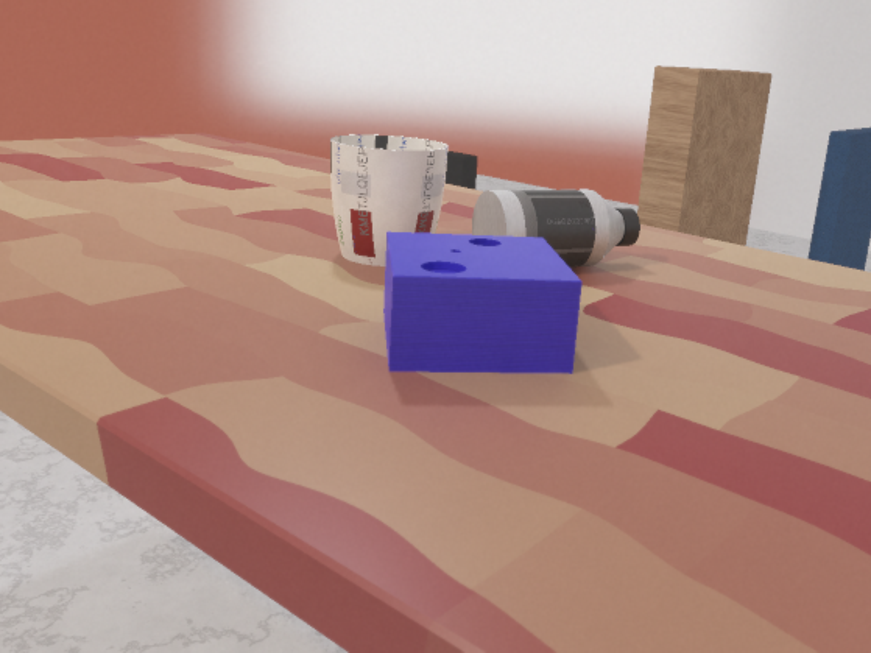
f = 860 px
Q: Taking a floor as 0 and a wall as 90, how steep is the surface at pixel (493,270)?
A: ~0 deg
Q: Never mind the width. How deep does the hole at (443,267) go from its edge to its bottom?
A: ~0.004 meters
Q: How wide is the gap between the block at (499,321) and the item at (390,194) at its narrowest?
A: ~0.097 meters
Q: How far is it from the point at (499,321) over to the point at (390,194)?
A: ~0.200 meters
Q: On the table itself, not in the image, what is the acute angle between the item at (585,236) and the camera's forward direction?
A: ~67 deg
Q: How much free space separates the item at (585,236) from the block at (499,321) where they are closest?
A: ~0.077 meters
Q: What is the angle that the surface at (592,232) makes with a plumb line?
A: ~6 deg
